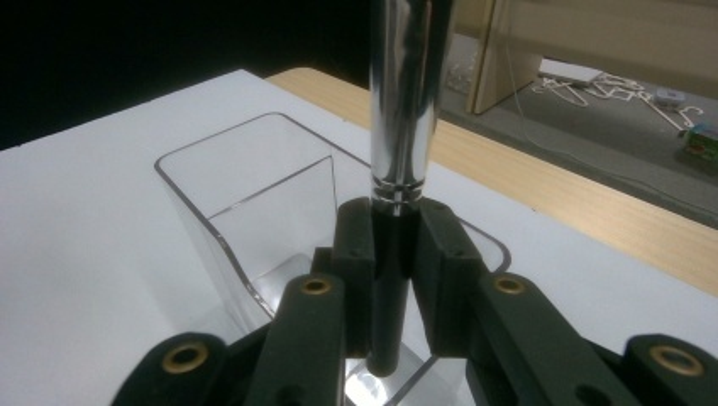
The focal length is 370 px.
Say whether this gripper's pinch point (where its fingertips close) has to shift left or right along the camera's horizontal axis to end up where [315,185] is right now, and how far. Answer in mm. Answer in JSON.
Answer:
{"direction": "left", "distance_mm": 27}

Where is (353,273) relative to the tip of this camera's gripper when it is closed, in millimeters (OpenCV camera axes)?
(-10, 7, -41)

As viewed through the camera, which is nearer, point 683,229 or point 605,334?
point 605,334

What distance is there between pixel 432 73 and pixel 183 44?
48.3cm

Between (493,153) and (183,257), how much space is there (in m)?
0.290

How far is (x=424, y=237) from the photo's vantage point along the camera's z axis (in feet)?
0.281

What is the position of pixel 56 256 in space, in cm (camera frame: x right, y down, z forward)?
(-20.6, 3.7, 24.9)

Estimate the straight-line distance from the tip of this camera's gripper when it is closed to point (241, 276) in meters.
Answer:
0.050

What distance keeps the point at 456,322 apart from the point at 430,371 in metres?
0.023

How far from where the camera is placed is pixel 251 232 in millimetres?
151

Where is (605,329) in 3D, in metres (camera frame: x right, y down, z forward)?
(0.136, 0.070, 0.202)

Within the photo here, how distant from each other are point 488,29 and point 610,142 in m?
0.716

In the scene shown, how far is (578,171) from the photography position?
1430 millimetres

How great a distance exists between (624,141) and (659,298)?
67.18 inches

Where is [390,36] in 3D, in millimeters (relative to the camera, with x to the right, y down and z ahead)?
(5, -28, 61)

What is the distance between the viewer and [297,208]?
0.527ft

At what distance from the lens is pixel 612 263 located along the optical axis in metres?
0.236

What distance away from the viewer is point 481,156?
14.15 inches

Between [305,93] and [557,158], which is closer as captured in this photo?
[305,93]

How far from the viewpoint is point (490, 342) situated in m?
0.062

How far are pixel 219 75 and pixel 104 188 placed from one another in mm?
259

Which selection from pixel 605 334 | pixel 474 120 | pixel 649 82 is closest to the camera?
pixel 605 334

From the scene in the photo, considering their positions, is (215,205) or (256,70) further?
(256,70)

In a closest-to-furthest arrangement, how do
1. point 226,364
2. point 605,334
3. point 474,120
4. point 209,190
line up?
point 226,364 < point 209,190 < point 605,334 < point 474,120

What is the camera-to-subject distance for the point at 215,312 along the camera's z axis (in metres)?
0.213

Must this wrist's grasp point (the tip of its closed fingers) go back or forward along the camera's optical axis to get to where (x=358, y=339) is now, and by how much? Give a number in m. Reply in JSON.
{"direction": "back", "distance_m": 0.037}

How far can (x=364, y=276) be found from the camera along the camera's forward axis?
0.235ft
